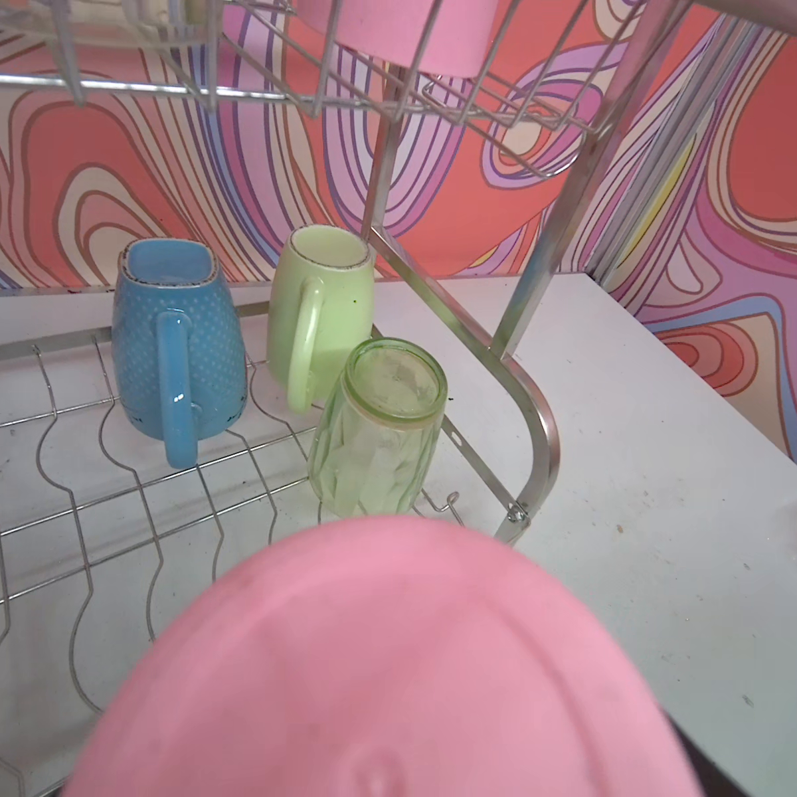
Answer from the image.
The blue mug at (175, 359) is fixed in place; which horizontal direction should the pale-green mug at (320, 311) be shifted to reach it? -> left
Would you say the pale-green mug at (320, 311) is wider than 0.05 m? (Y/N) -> Y.
